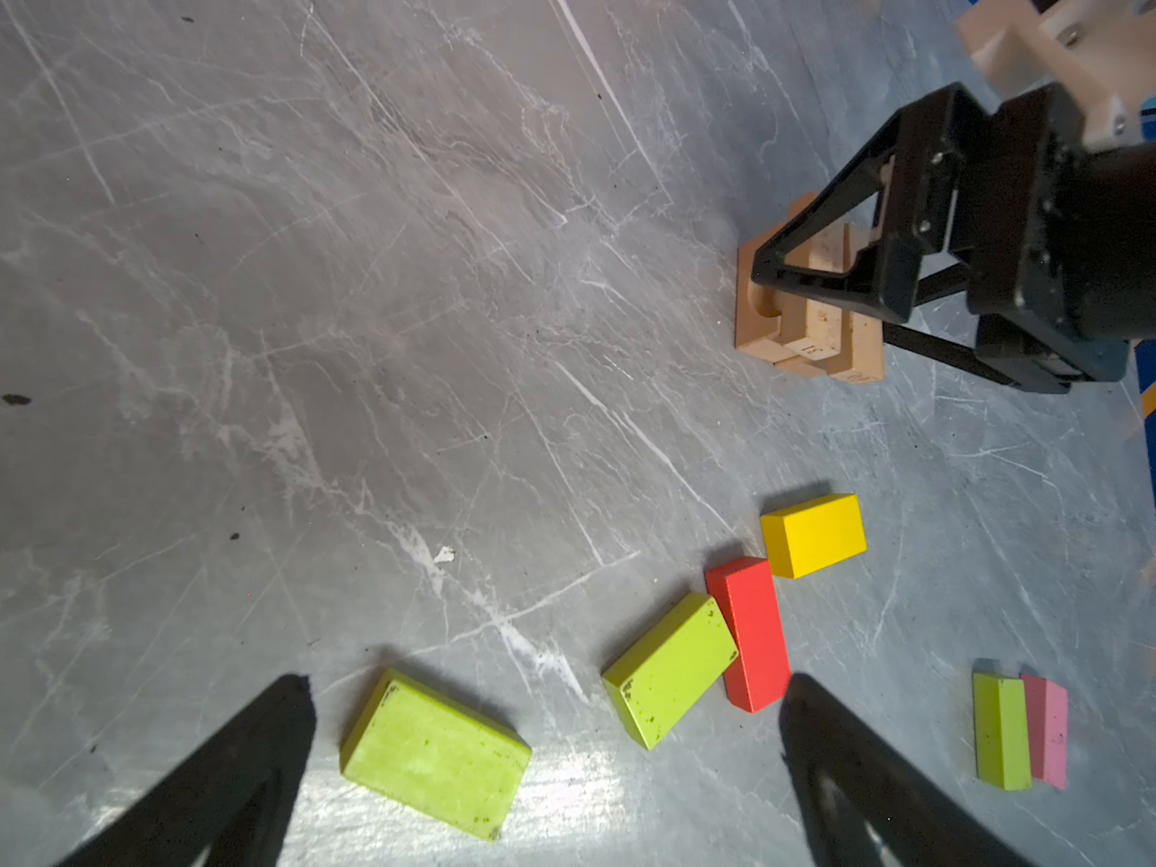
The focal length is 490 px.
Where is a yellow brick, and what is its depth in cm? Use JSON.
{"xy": [812, 535], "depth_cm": 25.4}
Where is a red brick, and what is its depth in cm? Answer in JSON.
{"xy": [749, 634], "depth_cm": 22.8}
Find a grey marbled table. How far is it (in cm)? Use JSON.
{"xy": [247, 300], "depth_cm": 17.3}
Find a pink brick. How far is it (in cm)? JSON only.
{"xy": [1047, 732], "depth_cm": 32.2}
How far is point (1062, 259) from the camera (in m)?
0.155
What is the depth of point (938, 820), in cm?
6.1
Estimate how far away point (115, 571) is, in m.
0.149
